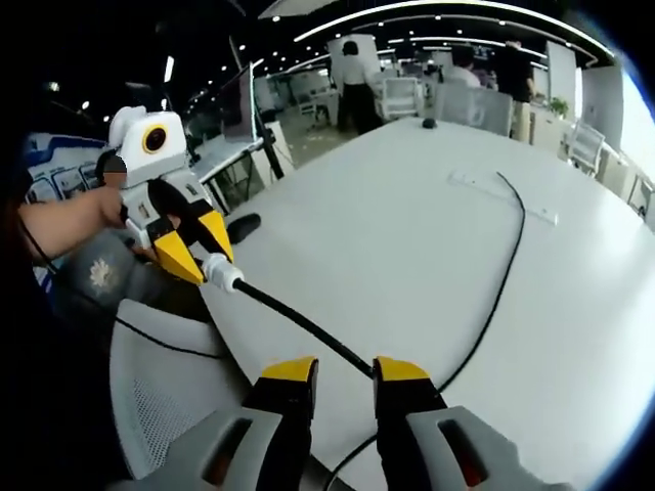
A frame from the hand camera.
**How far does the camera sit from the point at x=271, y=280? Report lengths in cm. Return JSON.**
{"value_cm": 35.9}

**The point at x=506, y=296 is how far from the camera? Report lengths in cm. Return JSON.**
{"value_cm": 24.4}

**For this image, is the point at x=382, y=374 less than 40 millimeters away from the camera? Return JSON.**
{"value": false}

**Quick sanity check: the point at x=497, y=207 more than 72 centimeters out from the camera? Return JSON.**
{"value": false}

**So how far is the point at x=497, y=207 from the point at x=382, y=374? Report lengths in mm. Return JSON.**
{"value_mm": 463}

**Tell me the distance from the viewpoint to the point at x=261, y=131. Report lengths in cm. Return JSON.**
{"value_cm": 58.7}

